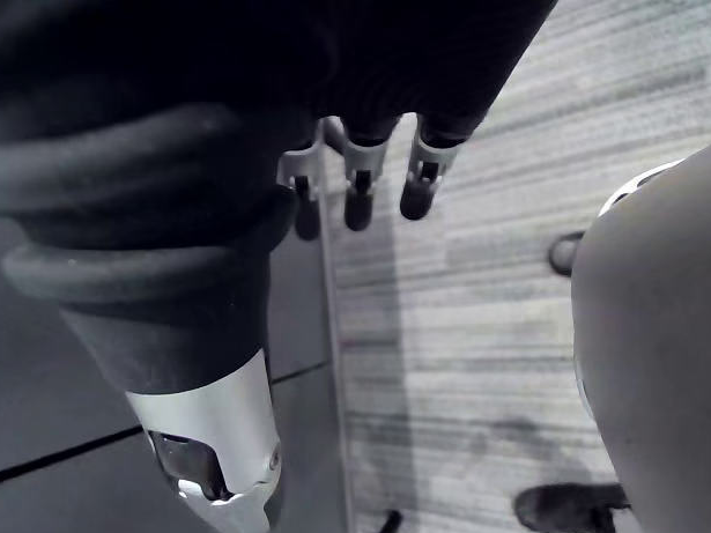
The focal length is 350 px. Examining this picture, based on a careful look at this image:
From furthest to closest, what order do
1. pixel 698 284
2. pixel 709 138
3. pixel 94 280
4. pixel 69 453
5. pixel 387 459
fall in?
pixel 387 459, pixel 709 138, pixel 69 453, pixel 698 284, pixel 94 280

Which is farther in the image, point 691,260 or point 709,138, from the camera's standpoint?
point 709,138

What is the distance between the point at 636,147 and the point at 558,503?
487 mm

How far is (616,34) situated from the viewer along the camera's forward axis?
48.0 centimetres

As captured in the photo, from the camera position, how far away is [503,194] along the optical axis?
0.533 metres

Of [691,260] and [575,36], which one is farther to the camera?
[575,36]

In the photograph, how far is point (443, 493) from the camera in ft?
1.830

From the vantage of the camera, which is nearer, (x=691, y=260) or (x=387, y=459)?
(x=691, y=260)

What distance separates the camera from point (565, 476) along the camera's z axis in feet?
1.594

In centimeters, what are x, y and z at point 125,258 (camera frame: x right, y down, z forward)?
(-3.2, -0.1, 4.8)

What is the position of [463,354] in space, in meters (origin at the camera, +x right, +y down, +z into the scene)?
(0.170, 0.140, 0.554)

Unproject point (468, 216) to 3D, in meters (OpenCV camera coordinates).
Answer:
(0.176, -0.077, 0.555)

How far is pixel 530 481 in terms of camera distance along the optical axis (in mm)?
504

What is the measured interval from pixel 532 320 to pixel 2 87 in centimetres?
56.7

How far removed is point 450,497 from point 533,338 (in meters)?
0.291

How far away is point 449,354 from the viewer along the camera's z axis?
564 mm

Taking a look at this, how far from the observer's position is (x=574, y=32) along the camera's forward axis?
498 millimetres

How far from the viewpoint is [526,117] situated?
0.524 meters

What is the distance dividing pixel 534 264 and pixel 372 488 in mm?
475

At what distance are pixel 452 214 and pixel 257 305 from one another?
1.767ft

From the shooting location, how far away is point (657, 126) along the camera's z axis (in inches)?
18.17

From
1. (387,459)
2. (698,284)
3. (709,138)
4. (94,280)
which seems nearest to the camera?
(94,280)

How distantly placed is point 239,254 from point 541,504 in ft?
1.987
